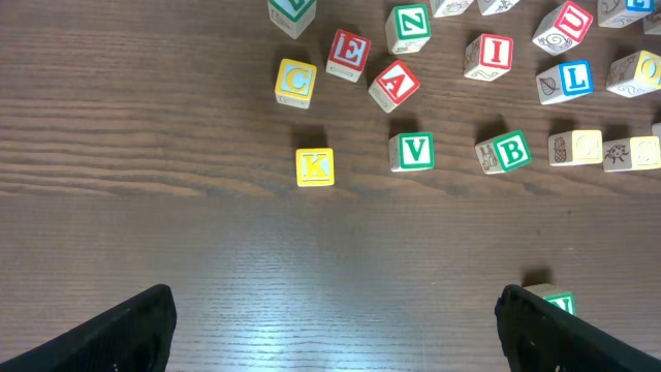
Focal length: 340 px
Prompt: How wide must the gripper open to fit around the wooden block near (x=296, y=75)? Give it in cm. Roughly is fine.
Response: 3 centimeters

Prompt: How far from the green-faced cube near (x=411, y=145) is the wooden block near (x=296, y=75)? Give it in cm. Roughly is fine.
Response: 11 centimeters

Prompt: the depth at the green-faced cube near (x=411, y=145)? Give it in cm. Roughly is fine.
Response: 28 centimeters

